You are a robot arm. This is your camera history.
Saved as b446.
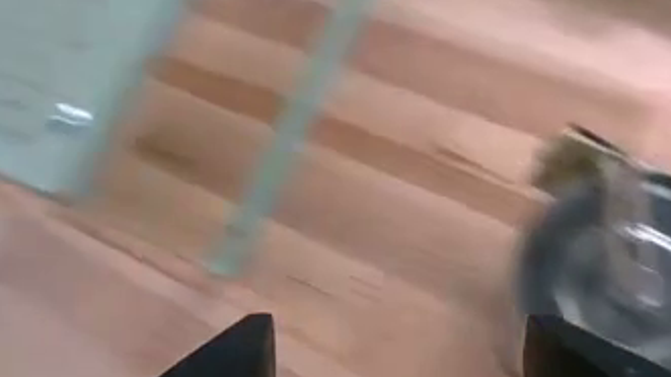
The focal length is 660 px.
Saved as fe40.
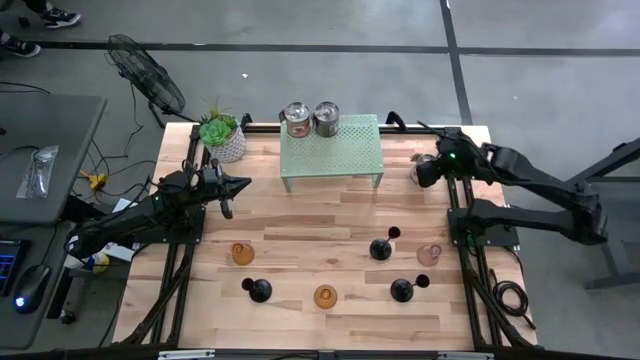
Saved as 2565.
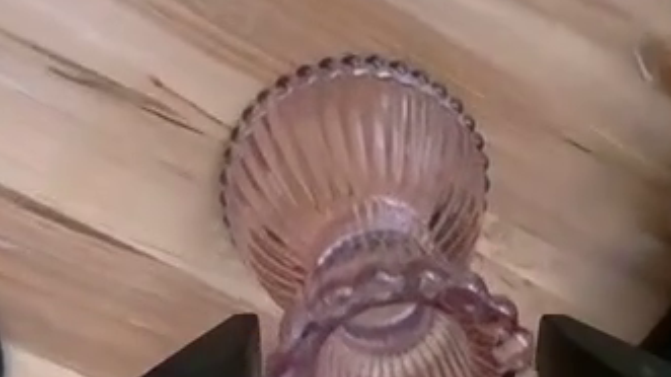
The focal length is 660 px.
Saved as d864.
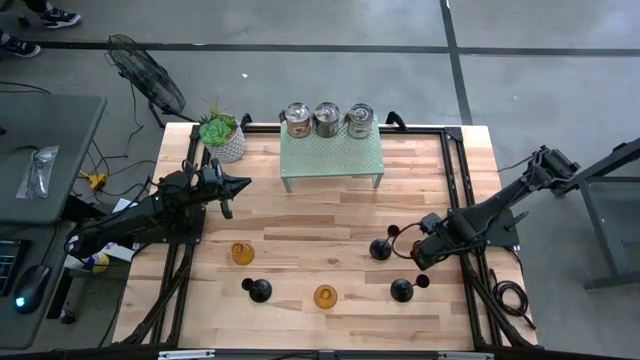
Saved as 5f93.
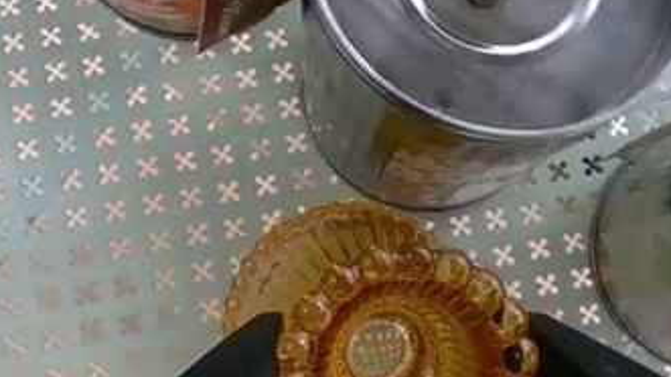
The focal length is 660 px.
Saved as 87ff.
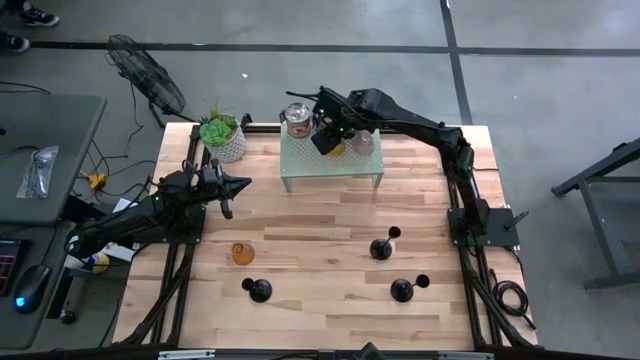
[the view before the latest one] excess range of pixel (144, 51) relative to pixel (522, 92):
9.3 cm
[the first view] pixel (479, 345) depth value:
29.0 cm
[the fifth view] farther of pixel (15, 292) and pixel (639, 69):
pixel (15, 292)
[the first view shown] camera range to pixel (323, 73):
35.1 cm
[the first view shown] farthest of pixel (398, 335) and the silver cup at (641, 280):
pixel (398, 335)
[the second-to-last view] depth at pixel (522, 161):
13.2 cm
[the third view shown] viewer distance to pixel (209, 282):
18.9 cm
